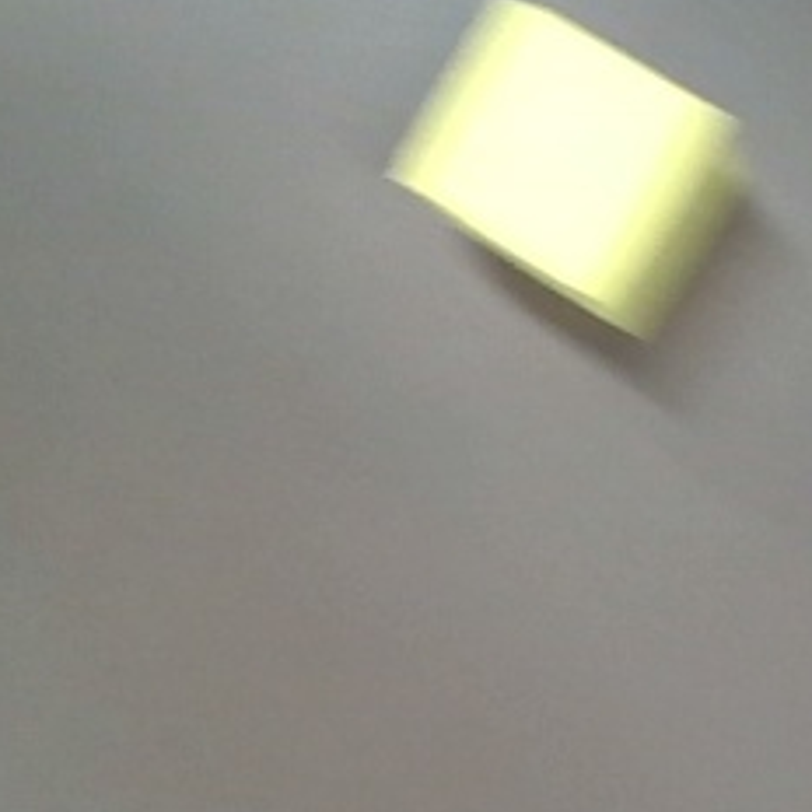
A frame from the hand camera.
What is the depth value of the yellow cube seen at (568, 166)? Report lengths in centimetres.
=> approx. 35 cm
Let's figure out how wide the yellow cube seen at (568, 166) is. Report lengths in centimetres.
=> approx. 6 cm
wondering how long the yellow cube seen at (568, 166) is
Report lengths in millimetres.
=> approx. 104 mm
